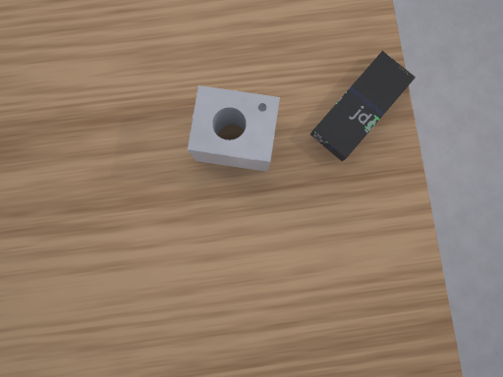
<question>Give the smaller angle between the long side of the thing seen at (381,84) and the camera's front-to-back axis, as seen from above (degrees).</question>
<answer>37</answer>
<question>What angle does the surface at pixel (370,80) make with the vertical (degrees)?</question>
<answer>90</answer>
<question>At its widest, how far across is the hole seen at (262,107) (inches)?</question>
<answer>0.3</answer>
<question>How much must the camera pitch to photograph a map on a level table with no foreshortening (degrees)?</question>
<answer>6</answer>
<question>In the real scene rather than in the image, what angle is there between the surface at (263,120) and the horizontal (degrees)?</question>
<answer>0</answer>
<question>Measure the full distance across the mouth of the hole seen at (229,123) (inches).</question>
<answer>1.1</answer>
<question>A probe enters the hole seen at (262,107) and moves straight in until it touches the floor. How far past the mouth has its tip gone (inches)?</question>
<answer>0.2</answer>
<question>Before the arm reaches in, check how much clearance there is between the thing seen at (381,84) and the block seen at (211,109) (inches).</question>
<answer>1.5</answer>
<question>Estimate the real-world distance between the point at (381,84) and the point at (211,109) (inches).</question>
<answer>6.7</answer>
